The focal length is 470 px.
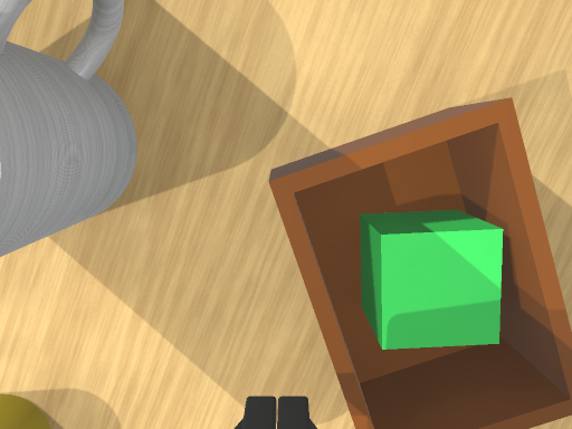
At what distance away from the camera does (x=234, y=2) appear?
0.191 m

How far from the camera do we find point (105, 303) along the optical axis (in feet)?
0.695

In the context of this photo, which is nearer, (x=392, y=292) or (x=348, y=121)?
(x=392, y=292)

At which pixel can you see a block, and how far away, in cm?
(430, 278), 16.5 cm

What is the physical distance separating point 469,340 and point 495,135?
0.240 ft

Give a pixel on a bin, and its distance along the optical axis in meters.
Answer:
[434, 182], 0.202 meters

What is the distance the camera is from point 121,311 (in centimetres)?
21.3

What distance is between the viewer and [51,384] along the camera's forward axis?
0.218 m

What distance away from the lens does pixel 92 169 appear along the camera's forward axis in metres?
0.154

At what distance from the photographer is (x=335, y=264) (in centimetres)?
20.7

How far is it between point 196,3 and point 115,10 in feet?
0.146

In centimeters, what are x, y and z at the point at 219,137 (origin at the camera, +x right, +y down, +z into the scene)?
(-2.9, -3.3, 20.0)

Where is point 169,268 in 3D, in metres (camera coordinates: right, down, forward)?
(-0.052, 0.024, 0.210)

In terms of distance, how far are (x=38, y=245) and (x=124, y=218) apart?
0.040 m

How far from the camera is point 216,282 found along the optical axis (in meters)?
0.211

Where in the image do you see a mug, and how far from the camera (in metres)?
[59,132], 0.130 metres

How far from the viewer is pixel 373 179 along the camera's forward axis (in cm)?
20.1

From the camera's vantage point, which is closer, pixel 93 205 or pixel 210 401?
pixel 93 205

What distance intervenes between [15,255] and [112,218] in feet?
0.154

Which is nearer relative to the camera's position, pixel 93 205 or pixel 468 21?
pixel 93 205
